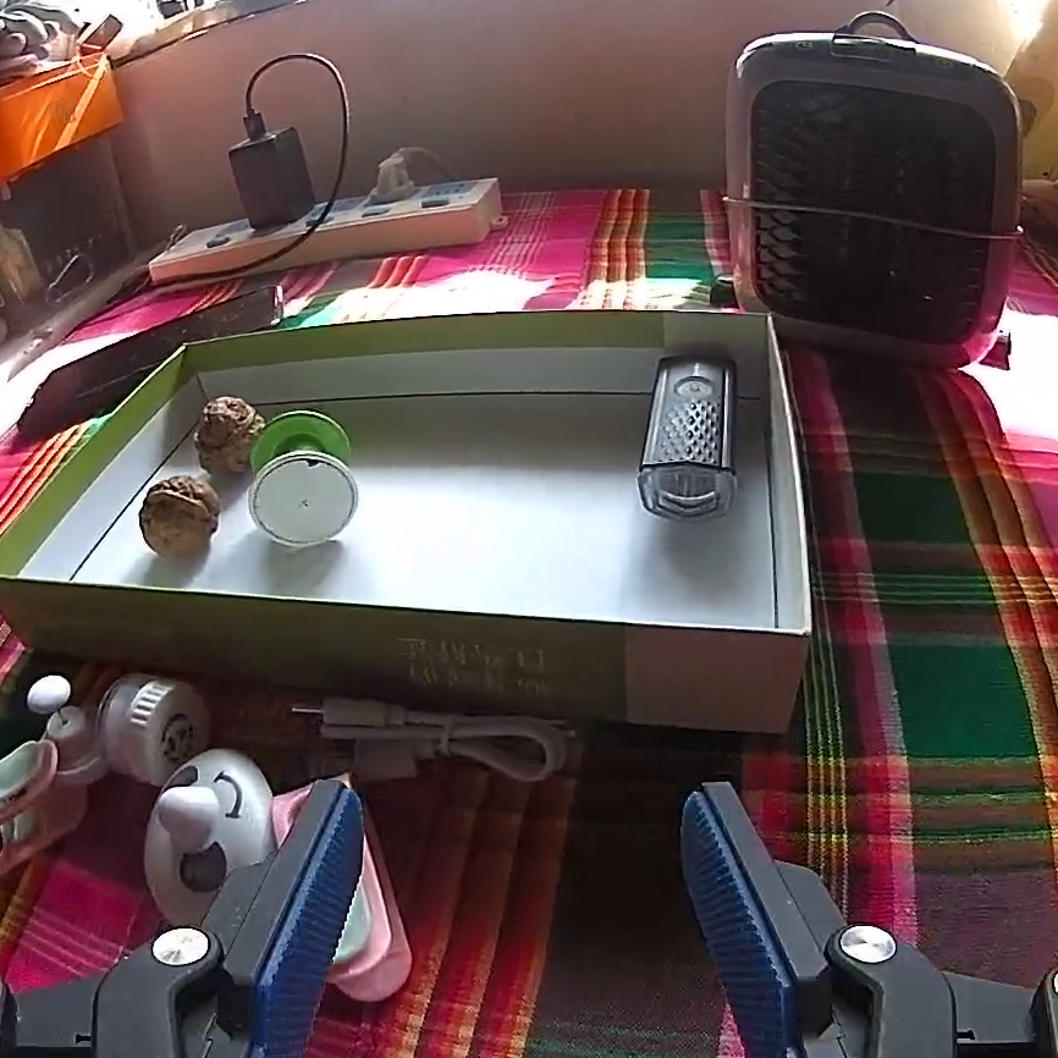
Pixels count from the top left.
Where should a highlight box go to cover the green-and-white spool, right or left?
left
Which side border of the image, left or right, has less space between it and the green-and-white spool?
left
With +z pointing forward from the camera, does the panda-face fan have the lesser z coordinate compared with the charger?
yes
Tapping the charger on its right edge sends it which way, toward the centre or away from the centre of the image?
away from the centre
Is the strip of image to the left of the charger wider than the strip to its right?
no
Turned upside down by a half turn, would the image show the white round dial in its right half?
yes
